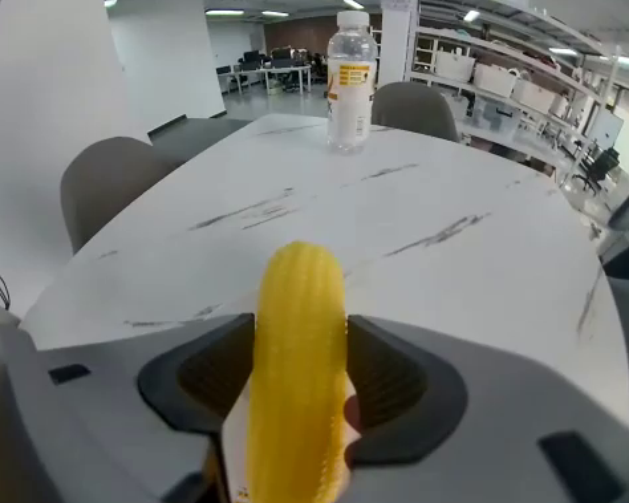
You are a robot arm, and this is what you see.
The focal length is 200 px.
distance camera to the corn cob seen at [299, 323]: 0.095 meters.
pixel [339, 51] range from camera: 0.176 meters.
straight-line distance the corn cob seen at [299, 323] to pixel [250, 219]: 0.148 meters.
viewer distance to pixel [250, 219]: 0.210 meters.
depth excess of pixel [207, 84] over pixel [215, 295]: 2.778 meters.
closer to camera (pixel [178, 65] vs pixel [400, 308]): Pixel [400, 308].
